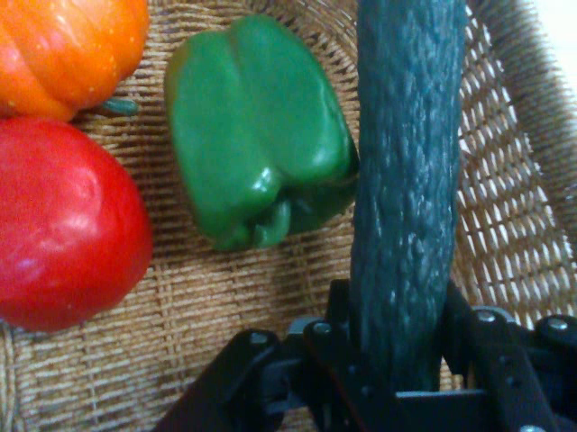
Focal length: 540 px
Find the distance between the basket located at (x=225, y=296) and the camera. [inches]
approximately 9.2 in
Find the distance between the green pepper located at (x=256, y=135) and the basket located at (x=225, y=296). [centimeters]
approximately 7.7 cm
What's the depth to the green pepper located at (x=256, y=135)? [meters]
approximately 0.193 m
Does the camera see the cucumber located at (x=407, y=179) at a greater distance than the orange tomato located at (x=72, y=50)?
no
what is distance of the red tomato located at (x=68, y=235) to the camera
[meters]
approximately 0.178 m
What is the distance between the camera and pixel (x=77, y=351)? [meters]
approximately 0.219 m
